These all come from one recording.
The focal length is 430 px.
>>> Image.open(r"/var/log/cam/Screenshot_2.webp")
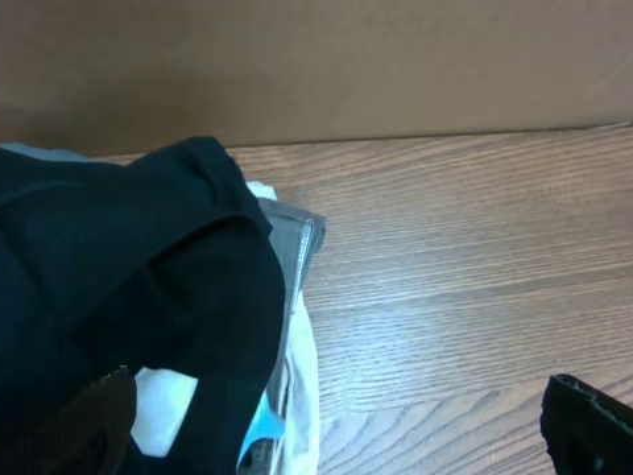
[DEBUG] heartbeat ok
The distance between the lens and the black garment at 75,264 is 161 mm.
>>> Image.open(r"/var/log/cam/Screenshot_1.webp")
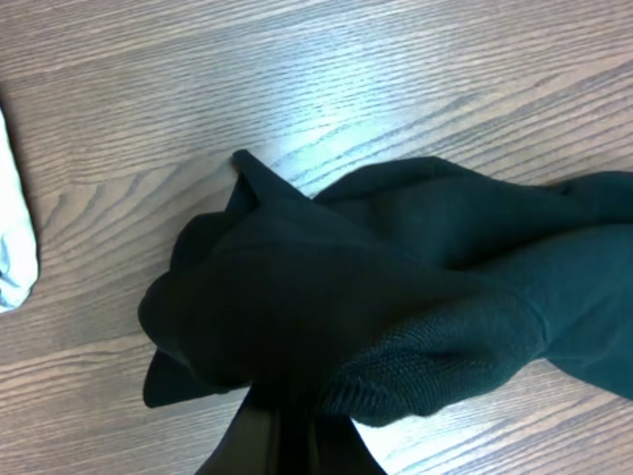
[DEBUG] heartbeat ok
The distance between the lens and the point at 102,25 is 311 mm.
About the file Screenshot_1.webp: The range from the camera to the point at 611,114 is 364 mm.
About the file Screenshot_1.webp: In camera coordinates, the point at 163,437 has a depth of 356 mm.
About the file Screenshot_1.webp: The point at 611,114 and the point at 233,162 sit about 314 mm from each other.
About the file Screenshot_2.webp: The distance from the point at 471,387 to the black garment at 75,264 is 332 mm.
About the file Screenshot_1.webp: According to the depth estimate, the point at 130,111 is 321 mm from the camera.
